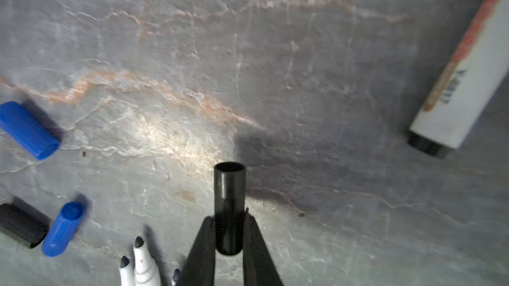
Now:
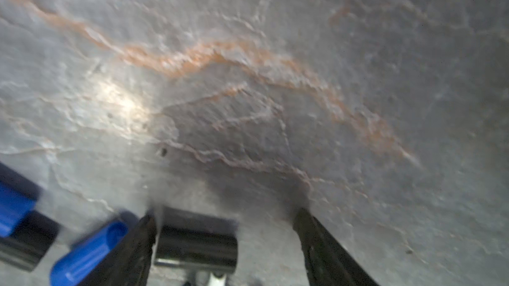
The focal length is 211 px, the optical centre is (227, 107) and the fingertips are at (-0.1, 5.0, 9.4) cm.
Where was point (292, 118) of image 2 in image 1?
[146, 111]
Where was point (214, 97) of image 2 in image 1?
[97, 110]
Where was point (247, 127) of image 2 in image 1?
[122, 125]
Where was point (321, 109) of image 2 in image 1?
[161, 99]
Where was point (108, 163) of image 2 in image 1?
[60, 168]
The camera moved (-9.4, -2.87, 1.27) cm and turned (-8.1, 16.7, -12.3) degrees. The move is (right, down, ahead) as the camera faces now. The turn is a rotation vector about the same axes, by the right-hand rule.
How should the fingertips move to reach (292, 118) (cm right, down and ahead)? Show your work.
In image 1: (146, 111)
Lens distortion: small
With the camera's turn undone = (146, 111) rotated by (8.1, -16.7, 12.3) degrees = (67, 51)
Shift in x = 67 - 292 = -225 px
Pixels from centre = 67 - 227 = -160 px
Depth = (focal length * move right - pixels from centre * move ahead) / shift = (211 * (-9.4) - (-160) * 1.27) / (-225) = (-1983.4 - (-203.2)) / (-225) = -1780.2 / (-225) = 7.9 cm
Right of the camera = (x - centre x) * depth / focal length = (292 - 227) * 7.9 / 211 = 2.4 cm
Down from the camera = (y - centre y) * depth / focal length = (118 - 107) * 7.9 / 211 = 0.4 cm
From the fingertips = (right, down, depth) - fingertips = (2.4, 0.4, 7.9) - (-0.1, 5.0, 9.4) = (2.5, -4.6, -1.5) cm
If I closed now, would that point be between the fingertips? no
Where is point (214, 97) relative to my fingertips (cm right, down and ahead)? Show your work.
In image 1: (97, 110)
Lens distortion: small
With the camera's turn undone = (97, 110) rotated by (8.1, -16.7, 12.3) degrees = (-7, 32)
Shift in x = -7 - 214 = -221 px
Pixels from centre = -7 - 227 = -234 px
Depth = (focal length * move right - pixels from centre * move ahead) / shift = (211 * (-9.4) - (-234) * 1.27) / (-221) = (-1983.4 - (-297.18)) / (-221) = -1686.22 / (-221) = 7.6 cm
Right of the camera = (x - centre x) * depth / focal length = (214 - 227) * 7.6 / 211 = -0.5 cm
Down from the camera = (y - centre y) * depth / focal length = (97 - 107) * 7.6 / 211 = -0.4 cm
From the fingertips = (right, down, depth) - fingertips = (-0.5, -0.4, 7.6) - (-0.1, 5.0, 9.4) = (-0.4, -5.4, -1.8) cm
If I closed now, would that point be between the fingertips? no
